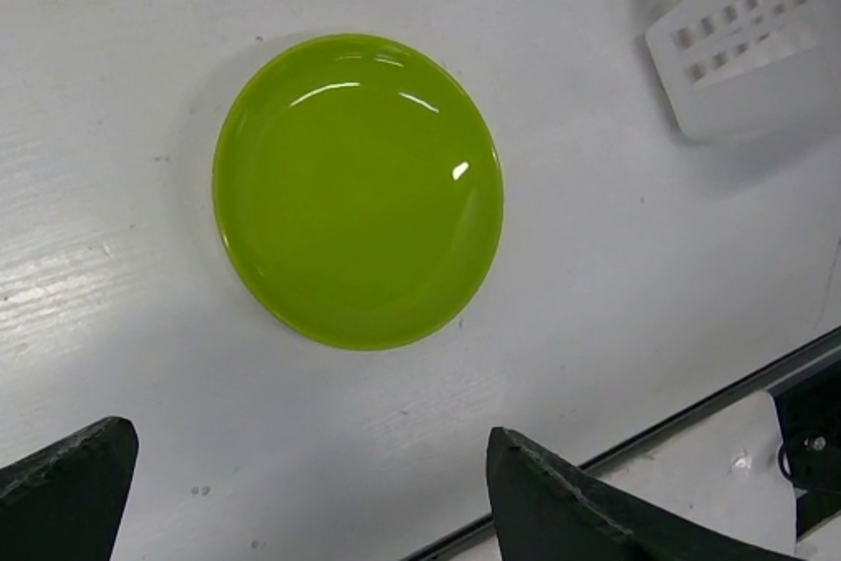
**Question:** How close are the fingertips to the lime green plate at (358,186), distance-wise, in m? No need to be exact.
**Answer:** 0.21

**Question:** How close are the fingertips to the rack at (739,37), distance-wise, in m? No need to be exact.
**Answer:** 0.41

